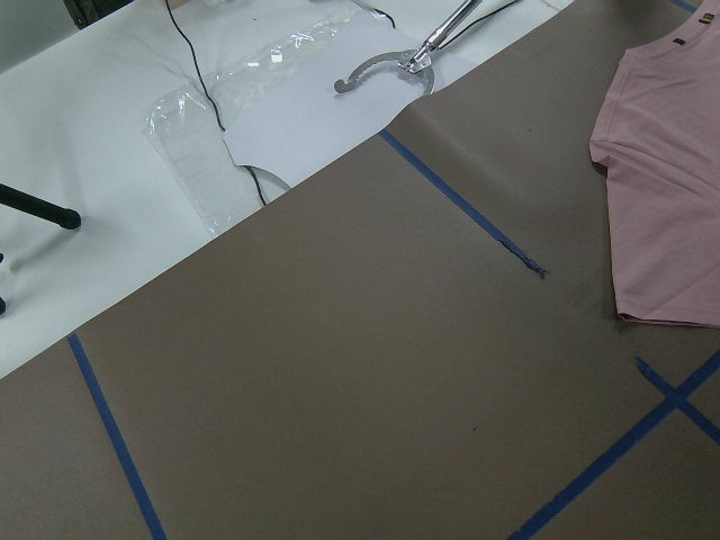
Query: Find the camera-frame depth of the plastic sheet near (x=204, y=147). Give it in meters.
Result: 0.789 meters
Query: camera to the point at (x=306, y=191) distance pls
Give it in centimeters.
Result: 58.5 centimeters
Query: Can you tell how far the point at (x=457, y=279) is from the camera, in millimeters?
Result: 506 millimeters
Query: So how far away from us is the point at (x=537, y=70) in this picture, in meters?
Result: 0.624 meters
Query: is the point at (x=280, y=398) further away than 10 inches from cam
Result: yes
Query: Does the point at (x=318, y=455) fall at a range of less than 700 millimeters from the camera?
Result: yes
